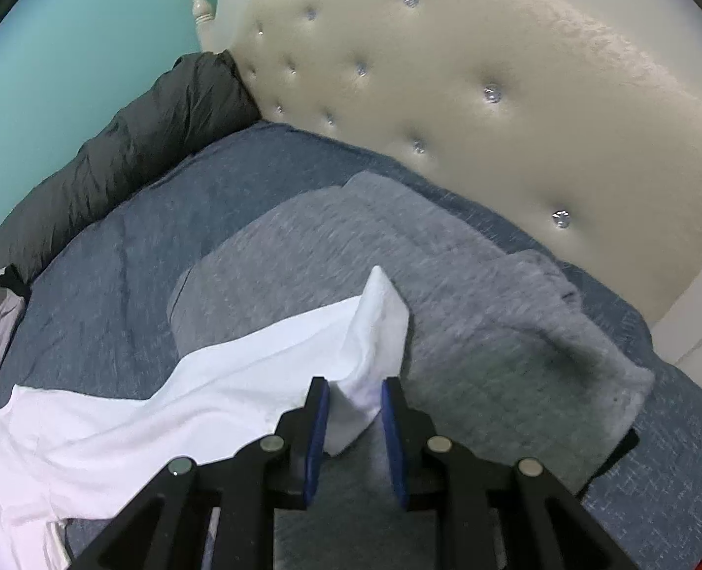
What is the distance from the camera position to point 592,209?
19.8cm

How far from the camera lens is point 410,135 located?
341mm

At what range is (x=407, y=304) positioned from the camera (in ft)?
0.538

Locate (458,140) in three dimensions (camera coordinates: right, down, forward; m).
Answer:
(0.115, -0.159, 0.286)

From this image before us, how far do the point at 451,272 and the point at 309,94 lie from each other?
450mm

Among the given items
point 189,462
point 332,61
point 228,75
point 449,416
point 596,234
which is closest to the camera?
point 189,462

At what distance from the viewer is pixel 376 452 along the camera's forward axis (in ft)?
0.377

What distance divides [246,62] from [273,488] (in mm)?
773

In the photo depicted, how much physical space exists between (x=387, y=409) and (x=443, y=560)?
64 millimetres

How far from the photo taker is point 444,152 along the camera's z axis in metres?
0.314

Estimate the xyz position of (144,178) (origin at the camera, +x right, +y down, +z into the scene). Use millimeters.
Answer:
(-488, -263, 566)

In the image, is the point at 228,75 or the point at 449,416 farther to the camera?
the point at 228,75

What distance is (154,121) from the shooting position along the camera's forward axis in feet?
1.641

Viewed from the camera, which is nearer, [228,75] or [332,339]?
[332,339]

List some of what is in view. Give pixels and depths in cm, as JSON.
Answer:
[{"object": "grey folded garment", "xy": [478, 292], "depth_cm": 15.5}]

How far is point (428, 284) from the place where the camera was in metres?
0.169

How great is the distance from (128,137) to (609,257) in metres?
0.862

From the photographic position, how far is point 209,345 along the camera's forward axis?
0.205 m
